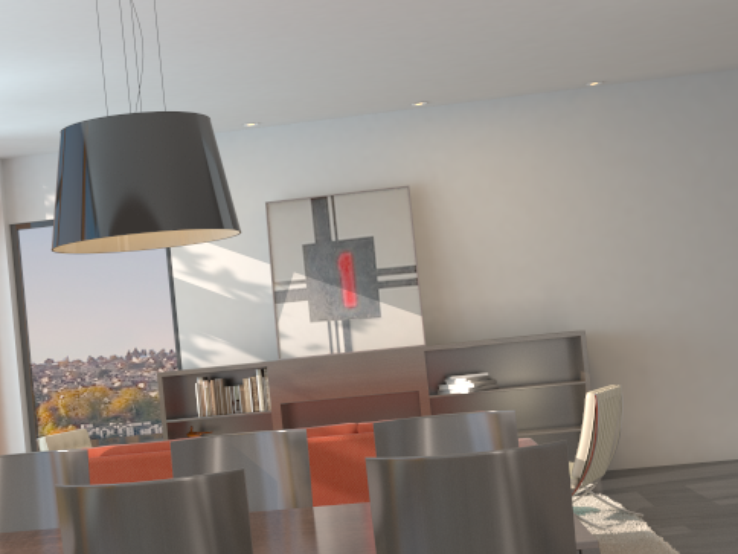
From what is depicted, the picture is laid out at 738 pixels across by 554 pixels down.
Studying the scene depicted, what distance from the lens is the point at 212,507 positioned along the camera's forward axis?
317 cm

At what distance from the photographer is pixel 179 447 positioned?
4616 mm

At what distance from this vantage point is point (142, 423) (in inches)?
454

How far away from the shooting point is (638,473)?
35.7ft

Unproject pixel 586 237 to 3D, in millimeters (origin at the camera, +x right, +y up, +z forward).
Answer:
(1772, 322, 11406)

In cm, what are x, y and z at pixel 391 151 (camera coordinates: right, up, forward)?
(18, 105, 1149)

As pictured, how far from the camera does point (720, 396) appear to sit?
37.1 ft

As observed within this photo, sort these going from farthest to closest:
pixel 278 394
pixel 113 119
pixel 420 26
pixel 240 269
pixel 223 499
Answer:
pixel 240 269 → pixel 278 394 → pixel 420 26 → pixel 113 119 → pixel 223 499

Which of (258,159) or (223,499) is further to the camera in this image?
(258,159)

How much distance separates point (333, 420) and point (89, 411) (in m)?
2.29

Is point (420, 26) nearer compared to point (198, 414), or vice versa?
point (420, 26)

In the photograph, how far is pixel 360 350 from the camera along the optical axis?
1105 centimetres

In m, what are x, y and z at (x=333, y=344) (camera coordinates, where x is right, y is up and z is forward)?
(-0.30, -0.55, 11.08)

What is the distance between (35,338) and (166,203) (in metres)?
8.24

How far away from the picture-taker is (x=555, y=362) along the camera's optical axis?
441 inches

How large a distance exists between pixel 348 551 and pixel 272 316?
804 cm

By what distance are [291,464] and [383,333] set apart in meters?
6.46

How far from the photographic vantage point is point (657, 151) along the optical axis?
1141cm

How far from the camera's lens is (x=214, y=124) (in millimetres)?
11099

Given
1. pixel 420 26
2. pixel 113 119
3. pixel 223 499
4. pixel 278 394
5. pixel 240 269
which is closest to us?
pixel 223 499

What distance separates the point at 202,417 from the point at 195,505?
25.2 feet

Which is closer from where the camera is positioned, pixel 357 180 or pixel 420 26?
pixel 420 26

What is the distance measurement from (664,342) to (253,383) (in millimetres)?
3372
